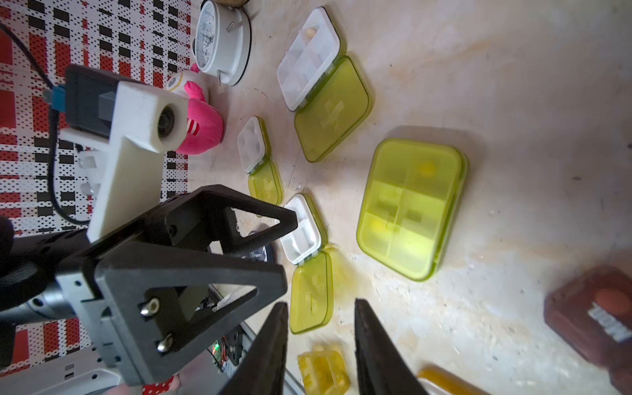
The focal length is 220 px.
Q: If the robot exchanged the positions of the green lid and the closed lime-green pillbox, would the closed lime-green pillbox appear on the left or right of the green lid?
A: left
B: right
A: A
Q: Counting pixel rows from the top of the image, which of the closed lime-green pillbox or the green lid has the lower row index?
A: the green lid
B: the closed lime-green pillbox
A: B
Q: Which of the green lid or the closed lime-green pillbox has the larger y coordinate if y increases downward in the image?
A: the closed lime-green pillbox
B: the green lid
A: B
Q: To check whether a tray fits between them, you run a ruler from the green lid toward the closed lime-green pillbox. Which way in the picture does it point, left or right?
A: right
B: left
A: A
